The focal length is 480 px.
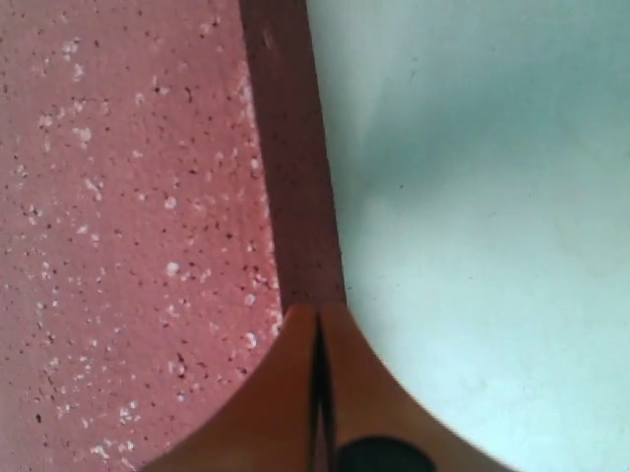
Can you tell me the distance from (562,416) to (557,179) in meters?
0.071

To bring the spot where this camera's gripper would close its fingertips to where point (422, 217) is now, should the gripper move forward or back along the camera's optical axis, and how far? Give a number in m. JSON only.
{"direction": "forward", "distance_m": 0.037}

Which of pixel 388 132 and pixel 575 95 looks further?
pixel 388 132

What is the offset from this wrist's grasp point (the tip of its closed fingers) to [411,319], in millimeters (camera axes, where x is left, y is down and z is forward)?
(-31, 3, 42)

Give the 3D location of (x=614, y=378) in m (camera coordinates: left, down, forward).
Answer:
(-0.086, 0.047, 0.140)

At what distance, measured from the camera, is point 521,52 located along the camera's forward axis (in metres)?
0.142

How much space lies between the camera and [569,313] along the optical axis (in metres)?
0.143

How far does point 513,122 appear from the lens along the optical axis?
14.4 cm

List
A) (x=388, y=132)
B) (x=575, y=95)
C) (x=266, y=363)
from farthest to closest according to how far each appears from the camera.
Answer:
(x=388, y=132)
(x=575, y=95)
(x=266, y=363)

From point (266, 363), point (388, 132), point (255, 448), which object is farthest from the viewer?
point (388, 132)

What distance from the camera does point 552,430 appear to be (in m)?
0.148

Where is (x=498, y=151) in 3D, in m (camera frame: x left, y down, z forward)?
(-0.056, -0.019, 0.147)

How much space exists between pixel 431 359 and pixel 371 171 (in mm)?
65

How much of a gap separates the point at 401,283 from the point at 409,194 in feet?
0.099

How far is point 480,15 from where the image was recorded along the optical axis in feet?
0.476

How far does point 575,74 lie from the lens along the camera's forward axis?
0.137 meters

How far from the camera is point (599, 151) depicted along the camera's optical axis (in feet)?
0.449

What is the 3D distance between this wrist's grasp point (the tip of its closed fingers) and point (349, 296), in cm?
5.1

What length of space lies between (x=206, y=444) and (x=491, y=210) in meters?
0.114

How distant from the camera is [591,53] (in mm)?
135

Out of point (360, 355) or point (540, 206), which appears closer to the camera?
point (360, 355)

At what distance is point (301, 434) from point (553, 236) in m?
0.108

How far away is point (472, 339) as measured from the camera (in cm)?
15.5

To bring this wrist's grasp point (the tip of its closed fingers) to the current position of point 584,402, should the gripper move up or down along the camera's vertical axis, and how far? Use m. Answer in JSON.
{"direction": "down", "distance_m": 0.024}

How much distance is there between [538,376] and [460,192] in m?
0.060

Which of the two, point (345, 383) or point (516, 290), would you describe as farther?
point (516, 290)

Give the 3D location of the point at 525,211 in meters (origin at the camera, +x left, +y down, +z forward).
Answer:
(-0.063, -0.001, 0.145)
